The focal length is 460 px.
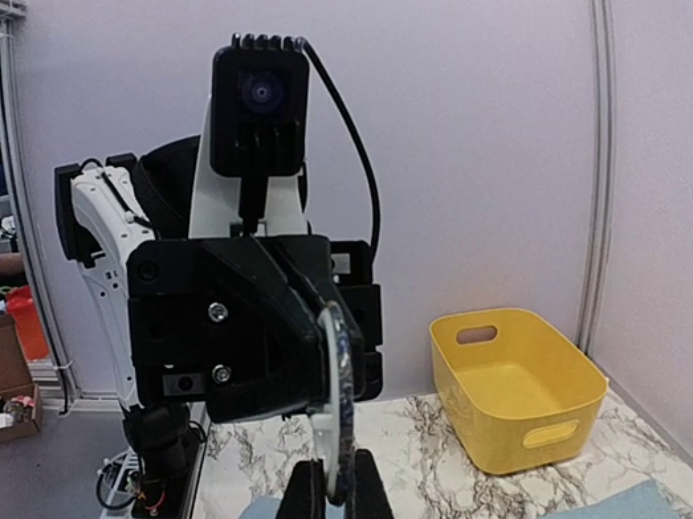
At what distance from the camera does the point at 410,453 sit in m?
0.627

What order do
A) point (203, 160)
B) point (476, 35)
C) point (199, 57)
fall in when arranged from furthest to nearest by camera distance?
1. point (476, 35)
2. point (199, 57)
3. point (203, 160)

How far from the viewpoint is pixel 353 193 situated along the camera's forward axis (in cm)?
71.7

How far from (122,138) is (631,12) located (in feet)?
2.864

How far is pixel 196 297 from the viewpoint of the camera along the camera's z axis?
16.4 centimetres

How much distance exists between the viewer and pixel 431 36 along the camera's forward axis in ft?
2.156

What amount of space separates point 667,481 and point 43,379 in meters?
1.136

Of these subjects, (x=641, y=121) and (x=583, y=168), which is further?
(x=583, y=168)

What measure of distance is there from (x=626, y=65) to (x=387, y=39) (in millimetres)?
426

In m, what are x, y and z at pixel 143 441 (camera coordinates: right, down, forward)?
(-0.252, 0.232, 0.505)

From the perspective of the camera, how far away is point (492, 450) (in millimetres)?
547

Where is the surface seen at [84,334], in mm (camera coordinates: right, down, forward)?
(-477, 140, 732)

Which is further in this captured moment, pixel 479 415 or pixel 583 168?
pixel 583 168

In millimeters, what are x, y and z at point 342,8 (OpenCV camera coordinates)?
(-1, -384, 628)

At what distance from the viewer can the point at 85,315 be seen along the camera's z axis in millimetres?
722

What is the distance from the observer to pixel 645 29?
57.2 centimetres

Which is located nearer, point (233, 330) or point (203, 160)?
point (233, 330)

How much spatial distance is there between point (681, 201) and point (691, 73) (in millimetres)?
194

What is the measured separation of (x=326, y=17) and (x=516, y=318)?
2.001 ft

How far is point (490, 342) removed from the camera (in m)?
0.815

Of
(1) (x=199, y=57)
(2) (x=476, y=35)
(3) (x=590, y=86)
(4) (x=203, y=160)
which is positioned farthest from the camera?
(3) (x=590, y=86)

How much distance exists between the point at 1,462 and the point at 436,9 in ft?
3.369

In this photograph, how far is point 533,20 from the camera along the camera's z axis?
666 millimetres
